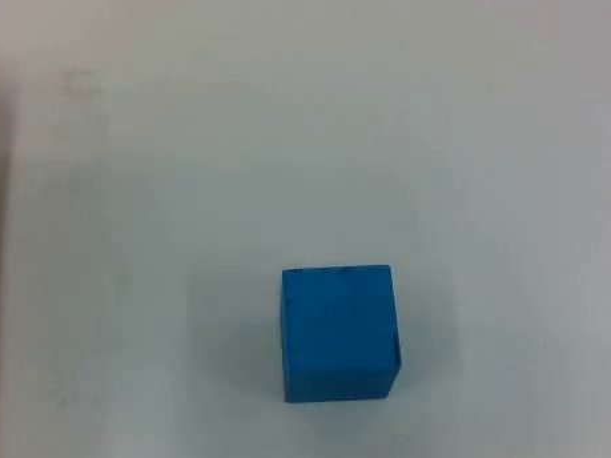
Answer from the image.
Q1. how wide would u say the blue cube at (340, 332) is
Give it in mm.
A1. about 51 millimeters

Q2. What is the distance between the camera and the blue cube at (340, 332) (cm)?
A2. about 35.0 centimeters

